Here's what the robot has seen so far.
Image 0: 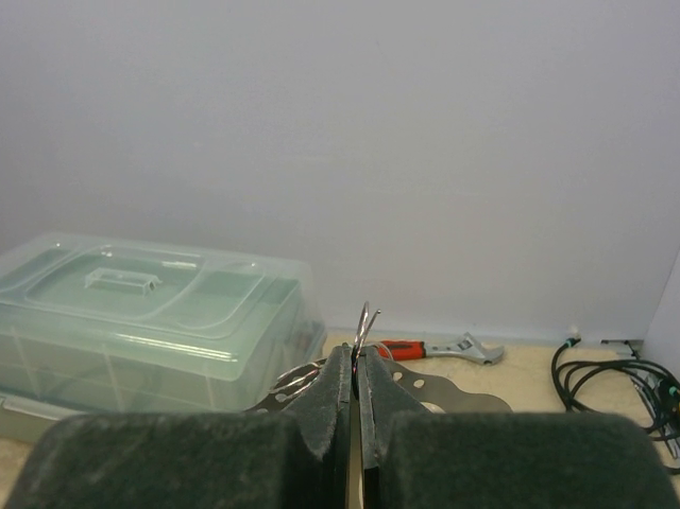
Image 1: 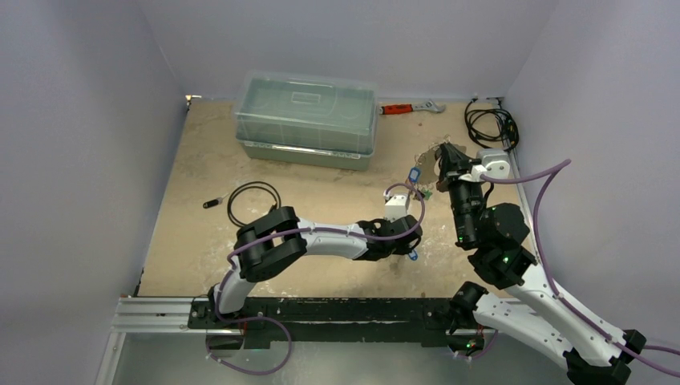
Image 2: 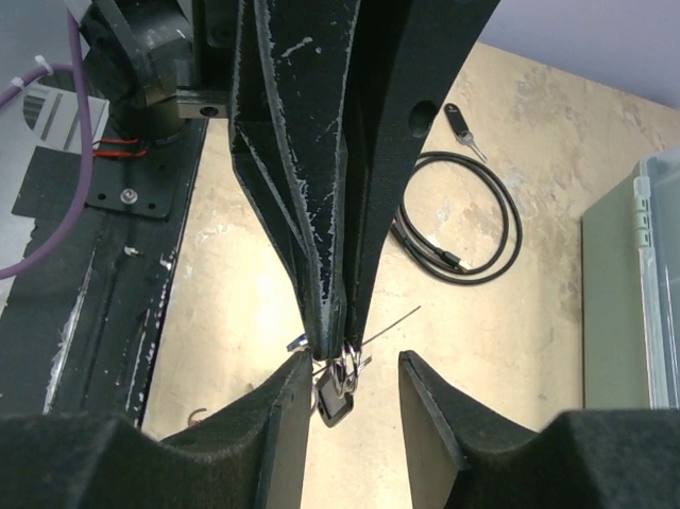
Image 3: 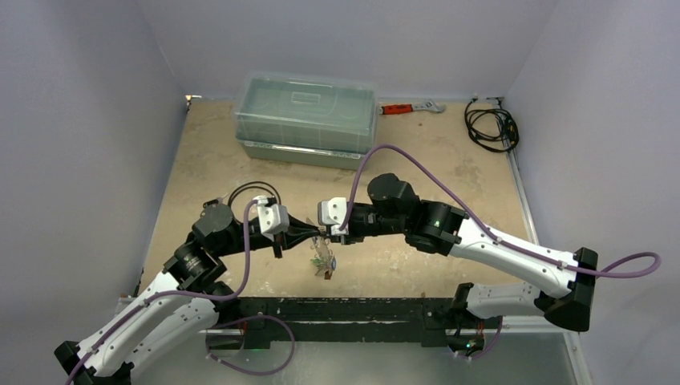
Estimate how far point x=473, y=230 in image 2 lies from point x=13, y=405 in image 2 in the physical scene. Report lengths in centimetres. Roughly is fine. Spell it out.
Forty-four centimetres.
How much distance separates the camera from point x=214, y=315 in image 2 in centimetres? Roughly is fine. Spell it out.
Forty centimetres.
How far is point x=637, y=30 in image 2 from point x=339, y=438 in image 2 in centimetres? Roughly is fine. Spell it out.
Sixty-seven centimetres.
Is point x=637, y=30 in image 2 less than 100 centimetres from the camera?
Yes.
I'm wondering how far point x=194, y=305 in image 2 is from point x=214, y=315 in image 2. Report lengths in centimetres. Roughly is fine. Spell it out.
Two centimetres.
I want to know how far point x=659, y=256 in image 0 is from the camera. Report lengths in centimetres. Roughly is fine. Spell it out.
Sixty-five centimetres.
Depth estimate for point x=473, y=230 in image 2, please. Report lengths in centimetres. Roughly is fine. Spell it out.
Fifty-one centimetres.
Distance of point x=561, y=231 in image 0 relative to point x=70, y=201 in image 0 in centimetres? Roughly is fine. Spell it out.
Seventy-seven centimetres.
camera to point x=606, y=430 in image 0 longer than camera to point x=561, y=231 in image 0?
No.
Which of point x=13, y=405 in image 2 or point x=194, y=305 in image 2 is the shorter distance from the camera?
Point x=13, y=405 in image 2.
